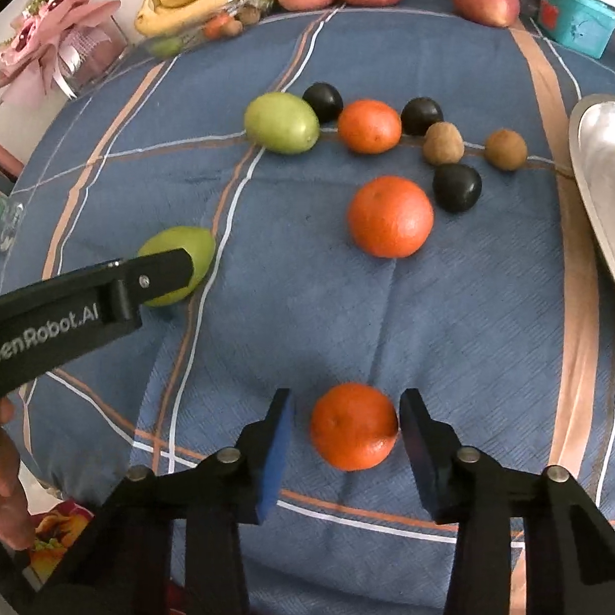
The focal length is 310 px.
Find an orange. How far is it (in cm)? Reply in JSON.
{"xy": [352, 427], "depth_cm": 10.5}
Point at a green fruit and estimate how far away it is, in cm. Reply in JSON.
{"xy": [280, 122], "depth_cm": 14.2}
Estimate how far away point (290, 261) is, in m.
0.15
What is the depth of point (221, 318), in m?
0.15
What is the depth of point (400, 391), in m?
0.13
